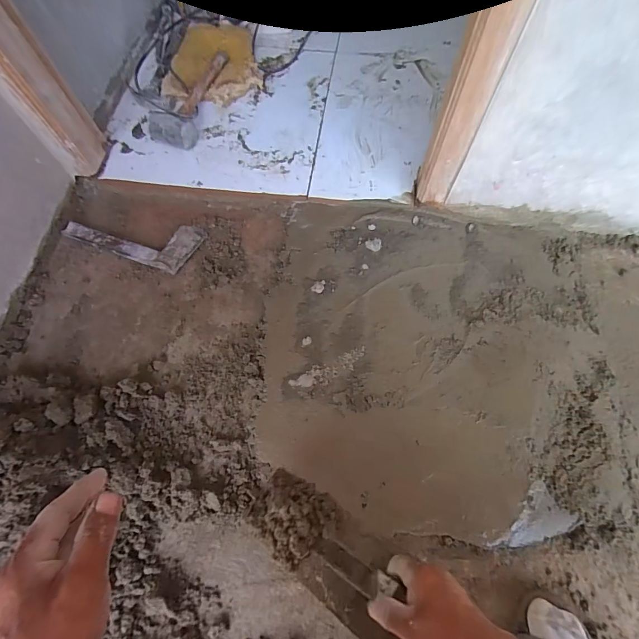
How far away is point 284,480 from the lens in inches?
19.13

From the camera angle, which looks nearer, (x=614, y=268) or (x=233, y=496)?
(x=233, y=496)

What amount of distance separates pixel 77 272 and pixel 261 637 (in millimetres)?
715

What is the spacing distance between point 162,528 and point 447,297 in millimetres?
620

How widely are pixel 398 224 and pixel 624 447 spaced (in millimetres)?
549

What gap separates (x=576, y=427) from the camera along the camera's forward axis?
0.582m

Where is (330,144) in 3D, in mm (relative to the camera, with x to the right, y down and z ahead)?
(25, -393, 800)

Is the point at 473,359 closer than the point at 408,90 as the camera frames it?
Yes

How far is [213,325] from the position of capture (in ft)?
2.216

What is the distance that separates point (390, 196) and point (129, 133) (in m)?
0.618

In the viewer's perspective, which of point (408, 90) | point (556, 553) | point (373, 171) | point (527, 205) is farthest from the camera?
point (408, 90)

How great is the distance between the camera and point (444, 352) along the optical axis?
0.627 m

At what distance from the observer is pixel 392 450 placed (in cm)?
57.3

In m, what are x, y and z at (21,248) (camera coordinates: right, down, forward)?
(-0.552, -0.131, 0.658)

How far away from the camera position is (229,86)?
2.760ft

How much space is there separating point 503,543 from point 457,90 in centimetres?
66.5

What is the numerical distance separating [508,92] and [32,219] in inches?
32.96

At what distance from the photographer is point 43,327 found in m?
0.676

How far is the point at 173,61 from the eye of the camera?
87.9 centimetres

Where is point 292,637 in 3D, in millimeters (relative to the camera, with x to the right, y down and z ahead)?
(-38, 447, 499)

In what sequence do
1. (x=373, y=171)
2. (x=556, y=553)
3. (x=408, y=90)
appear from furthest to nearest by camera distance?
(x=408, y=90)
(x=373, y=171)
(x=556, y=553)

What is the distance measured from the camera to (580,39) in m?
0.432

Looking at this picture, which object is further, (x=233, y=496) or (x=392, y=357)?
(x=392, y=357)
